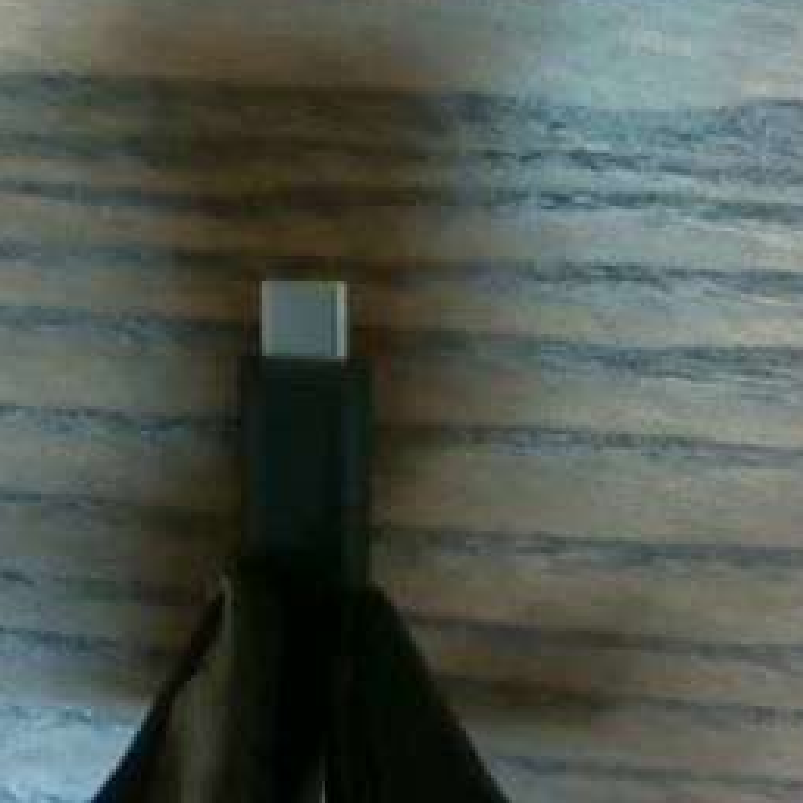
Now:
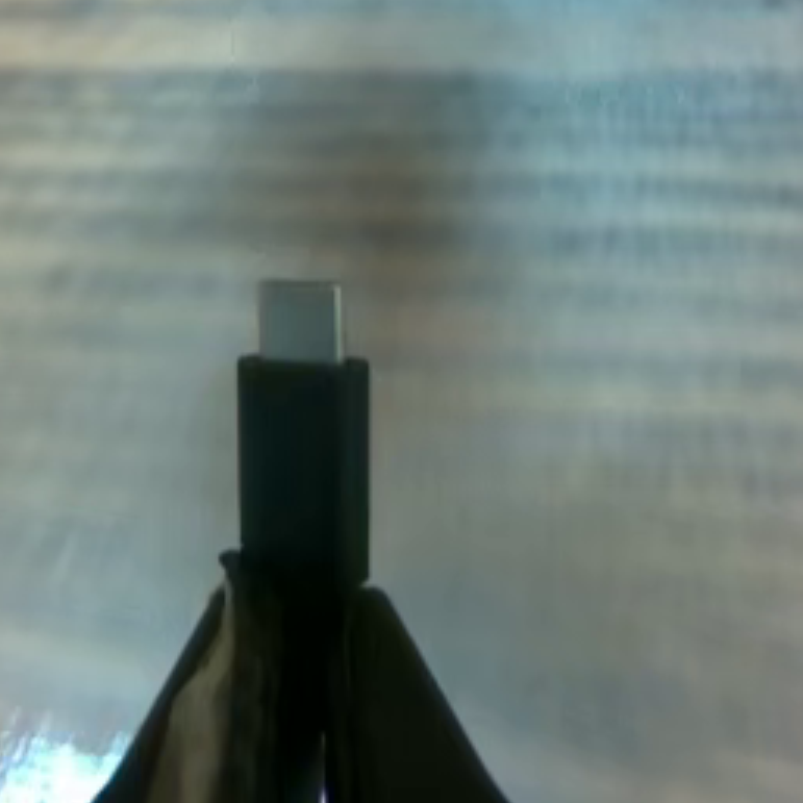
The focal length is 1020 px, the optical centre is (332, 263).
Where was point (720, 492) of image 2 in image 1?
out of view
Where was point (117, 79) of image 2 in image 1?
out of view
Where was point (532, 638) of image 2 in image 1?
out of view
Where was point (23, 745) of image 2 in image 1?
out of view
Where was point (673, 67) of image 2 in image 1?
out of view
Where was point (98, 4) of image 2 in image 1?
out of view
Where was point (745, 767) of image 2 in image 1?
out of view
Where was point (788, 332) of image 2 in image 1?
out of view
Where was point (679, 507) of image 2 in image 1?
[783, 767]
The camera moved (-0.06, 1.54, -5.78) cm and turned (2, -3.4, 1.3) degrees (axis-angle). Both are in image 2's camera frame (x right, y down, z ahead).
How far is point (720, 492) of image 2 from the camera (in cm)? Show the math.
Same point in image 1: out of view, so can't triangulate
Depth by eye ≈ 15.3 cm
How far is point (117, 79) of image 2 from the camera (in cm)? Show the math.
Same point in image 1: out of view, so can't triangulate
Depth by eye ≈ 15.4 cm
